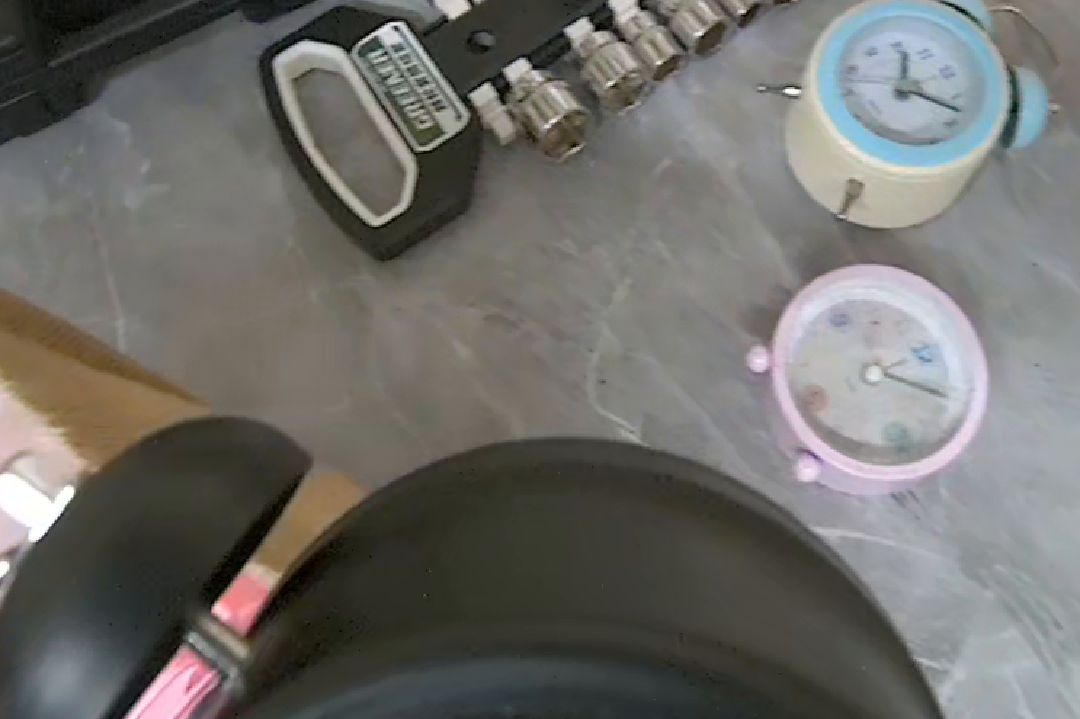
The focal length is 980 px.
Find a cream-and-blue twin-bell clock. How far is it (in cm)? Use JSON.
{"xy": [913, 103], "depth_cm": 41.1}
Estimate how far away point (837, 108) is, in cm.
41.0
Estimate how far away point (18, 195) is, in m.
0.502
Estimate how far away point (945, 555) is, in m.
0.397
